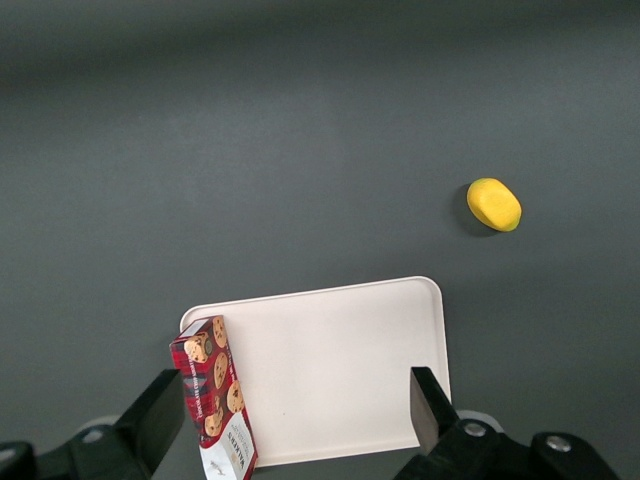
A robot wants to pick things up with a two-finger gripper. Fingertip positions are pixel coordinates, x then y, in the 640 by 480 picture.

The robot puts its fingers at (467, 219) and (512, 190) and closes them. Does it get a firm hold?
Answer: Yes

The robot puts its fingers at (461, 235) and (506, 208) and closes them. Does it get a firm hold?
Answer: No

